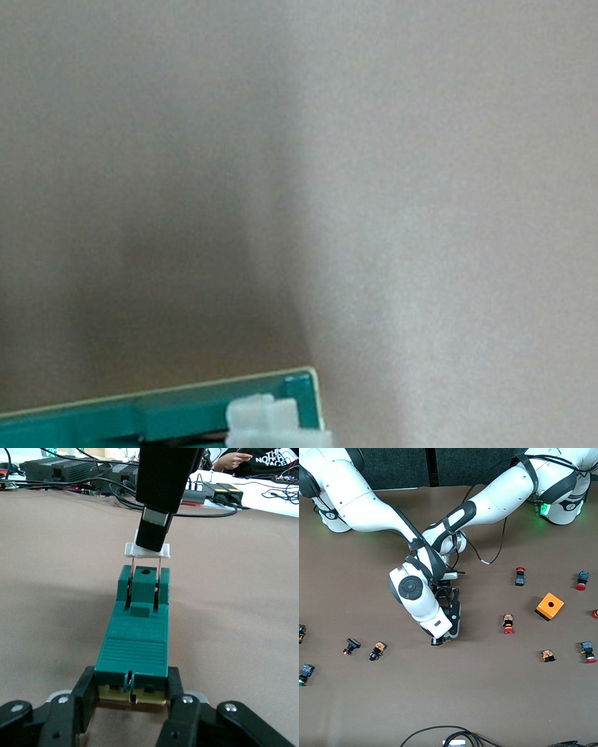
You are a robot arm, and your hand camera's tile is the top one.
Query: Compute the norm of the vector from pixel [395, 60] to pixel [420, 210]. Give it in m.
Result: 0.05 m
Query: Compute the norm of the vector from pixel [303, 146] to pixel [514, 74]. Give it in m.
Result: 0.08 m
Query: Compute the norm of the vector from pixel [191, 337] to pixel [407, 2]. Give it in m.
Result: 0.14 m
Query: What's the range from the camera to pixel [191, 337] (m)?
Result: 0.22 m
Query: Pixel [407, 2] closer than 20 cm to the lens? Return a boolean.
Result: False
